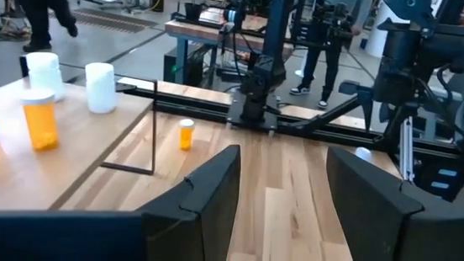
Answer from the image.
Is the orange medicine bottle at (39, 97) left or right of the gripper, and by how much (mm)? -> Around 229 millimetres to the left.
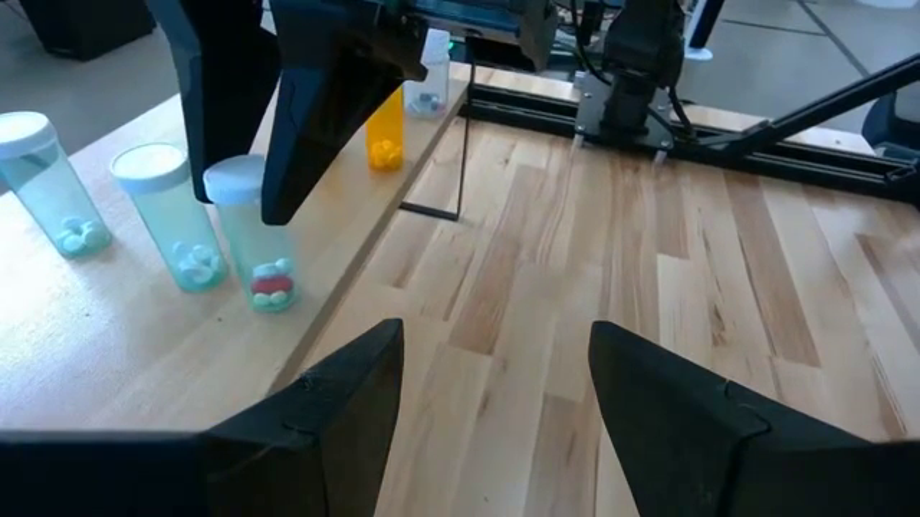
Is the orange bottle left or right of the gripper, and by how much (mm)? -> Around 61 millimetres to the left.
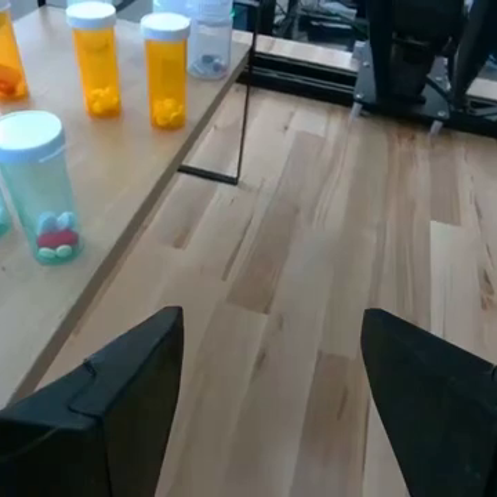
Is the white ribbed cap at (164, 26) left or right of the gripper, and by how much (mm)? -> Around 51 millimetres to the left.
